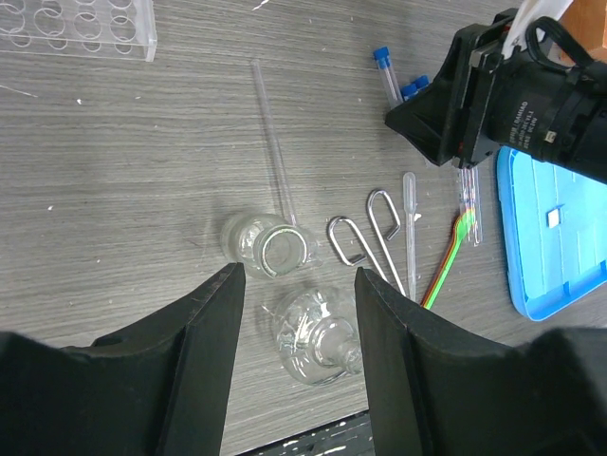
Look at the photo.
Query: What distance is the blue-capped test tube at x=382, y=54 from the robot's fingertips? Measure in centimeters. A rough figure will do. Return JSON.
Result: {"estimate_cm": 27}
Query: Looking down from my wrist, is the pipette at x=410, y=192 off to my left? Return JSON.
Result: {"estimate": false}
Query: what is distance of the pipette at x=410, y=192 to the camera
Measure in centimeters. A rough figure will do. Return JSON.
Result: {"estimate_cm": 37}
